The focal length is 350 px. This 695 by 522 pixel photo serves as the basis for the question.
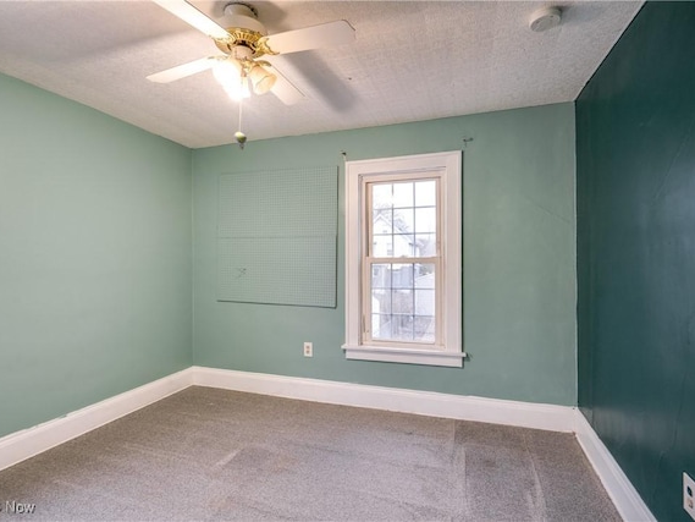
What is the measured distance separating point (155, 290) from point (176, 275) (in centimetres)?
25

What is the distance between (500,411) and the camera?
8.21 feet

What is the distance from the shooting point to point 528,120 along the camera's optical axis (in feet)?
8.03

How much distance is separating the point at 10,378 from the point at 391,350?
7.98 ft

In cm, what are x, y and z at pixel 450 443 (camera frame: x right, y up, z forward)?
(67, -119, 225)

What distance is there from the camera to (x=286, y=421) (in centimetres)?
261

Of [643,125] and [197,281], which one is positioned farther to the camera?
[197,281]

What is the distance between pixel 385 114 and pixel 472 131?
0.67 m

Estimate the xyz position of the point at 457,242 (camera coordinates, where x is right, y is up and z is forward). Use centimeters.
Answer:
(83, 14, 259)

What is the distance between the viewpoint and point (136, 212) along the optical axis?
2.89 metres

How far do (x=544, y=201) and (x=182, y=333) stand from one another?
3293 mm

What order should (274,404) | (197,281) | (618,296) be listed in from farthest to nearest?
(197,281) > (274,404) > (618,296)

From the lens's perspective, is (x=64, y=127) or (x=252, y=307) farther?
(x=252, y=307)

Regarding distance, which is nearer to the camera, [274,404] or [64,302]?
[64,302]

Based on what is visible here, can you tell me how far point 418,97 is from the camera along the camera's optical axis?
231cm

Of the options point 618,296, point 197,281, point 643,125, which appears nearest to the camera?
point 643,125

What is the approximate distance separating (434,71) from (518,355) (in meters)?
1.99

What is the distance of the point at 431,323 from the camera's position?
9.02 feet

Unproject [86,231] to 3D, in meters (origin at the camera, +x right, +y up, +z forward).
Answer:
(-1.85, 0.21, 2.52)

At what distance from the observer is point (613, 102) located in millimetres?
1716

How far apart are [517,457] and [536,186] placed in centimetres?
179

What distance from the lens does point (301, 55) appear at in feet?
6.02

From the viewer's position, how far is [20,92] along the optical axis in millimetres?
2148
